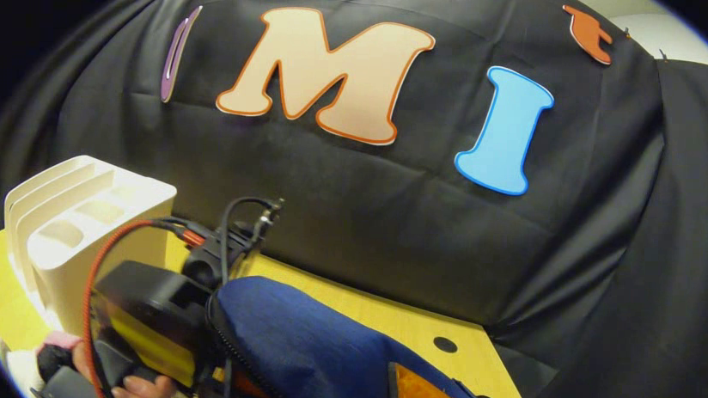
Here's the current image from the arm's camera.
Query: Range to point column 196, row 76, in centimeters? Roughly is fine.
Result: Estimated at 48 cm.
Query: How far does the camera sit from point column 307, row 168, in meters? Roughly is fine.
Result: Around 0.50 m.
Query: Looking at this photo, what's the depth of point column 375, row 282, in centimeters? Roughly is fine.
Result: The depth is 53 cm.
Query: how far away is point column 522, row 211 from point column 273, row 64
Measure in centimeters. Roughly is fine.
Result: About 58 cm, straight-line.
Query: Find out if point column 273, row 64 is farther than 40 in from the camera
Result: No.
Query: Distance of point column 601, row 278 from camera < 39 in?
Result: Yes.
